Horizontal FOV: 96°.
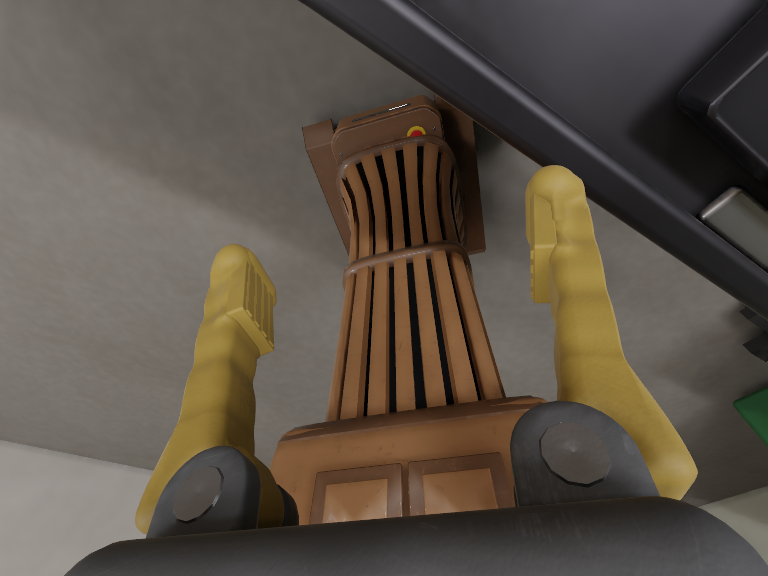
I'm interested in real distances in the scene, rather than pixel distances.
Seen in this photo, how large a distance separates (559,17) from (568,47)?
0.021 m

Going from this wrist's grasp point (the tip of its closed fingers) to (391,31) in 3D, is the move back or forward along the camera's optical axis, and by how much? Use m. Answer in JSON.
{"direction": "forward", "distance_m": 0.083}

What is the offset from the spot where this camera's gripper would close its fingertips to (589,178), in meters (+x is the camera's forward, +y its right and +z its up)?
(0.144, 0.163, 0.069)

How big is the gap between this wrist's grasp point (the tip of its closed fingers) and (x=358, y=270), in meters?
0.548

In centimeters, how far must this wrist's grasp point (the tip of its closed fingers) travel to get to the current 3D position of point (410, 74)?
16.3

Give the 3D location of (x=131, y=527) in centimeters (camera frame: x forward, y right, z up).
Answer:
(242.0, -175.6, -166.5)

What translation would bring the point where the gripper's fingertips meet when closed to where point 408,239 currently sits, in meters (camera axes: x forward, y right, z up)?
(0.612, 0.051, 0.085)

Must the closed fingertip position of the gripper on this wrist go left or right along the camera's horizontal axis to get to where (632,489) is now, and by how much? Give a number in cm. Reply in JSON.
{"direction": "right", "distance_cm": 3.2}

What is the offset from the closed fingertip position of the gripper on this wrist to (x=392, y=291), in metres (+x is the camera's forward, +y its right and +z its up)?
(0.499, 0.014, -0.025)

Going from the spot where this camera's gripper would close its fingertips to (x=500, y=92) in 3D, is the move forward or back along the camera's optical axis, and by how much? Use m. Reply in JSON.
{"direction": "forward", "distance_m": 0.105}

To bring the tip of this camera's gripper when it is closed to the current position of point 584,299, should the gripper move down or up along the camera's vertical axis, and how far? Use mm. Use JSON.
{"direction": "down", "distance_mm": 21}

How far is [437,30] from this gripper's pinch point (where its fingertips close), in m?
0.170

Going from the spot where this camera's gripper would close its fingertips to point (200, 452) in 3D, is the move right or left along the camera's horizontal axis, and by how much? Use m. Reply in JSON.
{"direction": "left", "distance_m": 0.038}

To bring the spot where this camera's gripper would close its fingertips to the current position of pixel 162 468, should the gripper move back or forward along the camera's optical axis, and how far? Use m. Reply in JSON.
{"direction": "back", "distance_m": 0.063}

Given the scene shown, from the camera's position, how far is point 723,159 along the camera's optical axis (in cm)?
30.3

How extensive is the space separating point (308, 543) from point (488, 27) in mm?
306

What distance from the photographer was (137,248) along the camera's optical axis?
1.354m

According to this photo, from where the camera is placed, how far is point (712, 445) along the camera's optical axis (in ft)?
7.744

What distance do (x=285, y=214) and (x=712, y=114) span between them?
1.177 meters

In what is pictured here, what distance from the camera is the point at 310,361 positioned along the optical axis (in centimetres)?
180.2
